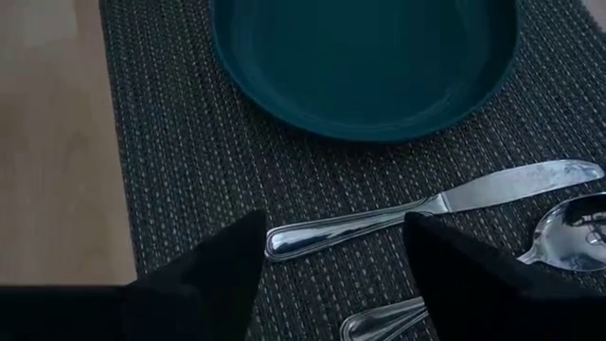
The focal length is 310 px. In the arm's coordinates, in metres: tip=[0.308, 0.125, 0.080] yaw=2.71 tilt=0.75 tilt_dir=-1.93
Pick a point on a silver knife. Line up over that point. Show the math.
Silver knife: pixel (297, 240)
Where the gripper would land: (330, 254)
Gap right in the image: about -0.019 m
Gap up in the image: about 0.008 m
Image right, in the arm's axes = (cos(yaw), sin(yaw)) = (cos(2.71), sin(2.71)) = (-0.908, 0.418)
Image up, in the arm's axes = (-sin(yaw), cos(yaw)) = (-0.418, -0.908)
Move = gap right * image right + gap up * image up = -0.019 * (-0.908, 0.418) + 0.008 * (-0.418, -0.908) = (0.014, -0.015) m
Goal = tip + move = (0.308, 0.125) + (0.014, -0.015) = (0.322, 0.110) m
Distance to move = sqrt(0.014^2 + (-0.015)^2) = 0.021 m
Already lined up (within 0.02 m)? 0.021 >= 0.02, so no
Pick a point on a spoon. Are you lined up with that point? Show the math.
Spoon: pixel (569, 236)
Where the gripper would land: (330, 254)
Gap right in the image: about 0.132 m
Gap up in the image: about 0.008 m
Image right, in the arm's axes = (cos(yaw), sin(yaw)) = (cos(2.71), sin(2.71)) = (-0.908, 0.418)
Image up, in the arm's axes = (-sin(yaw), cos(yaw)) = (-0.418, -0.908)
Move = gap right * image right + gap up * image up = 0.132 * (-0.908, 0.418) + 0.008 * (-0.418, -0.908) = (-0.123, 0.048) m
Goal = tip + move = (0.308, 0.125) + (-0.123, 0.048) = (0.185, 0.173) m
Distance to move = sqrt((-0.123)^2 + 0.048^2) = 0.132 m
Lined up (within 0.02 m)? 0.132 >= 0.02, so no
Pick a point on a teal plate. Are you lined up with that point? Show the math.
Teal plate: pixel (366, 70)
Where the gripper would land: (330, 254)
Gap right in the image: about 0.029 m
Gap up in the image: about 0.128 m
Image right, in the arm's axes = (cos(yaw), sin(yaw)) = (cos(2.71), sin(2.71)) = (-0.908, 0.418)
Image up, in the arm's axes = (-sin(yaw), cos(yaw)) = (-0.418, -0.908)
Move = gap right * image right + gap up * image up = 0.029 * (-0.908, 0.418) + 0.128 * (-0.418, -0.908) = (-0.080, -0.104) m
Goal = tip + move = (0.308, 0.125) + (-0.080, -0.104) = (0.228, 0.021) m
Distance to move = sqrt((-0.080)^2 + (-0.104)^2) = 0.131 m
Lined up (within 0.02 m)? 0.131 >= 0.02, so no
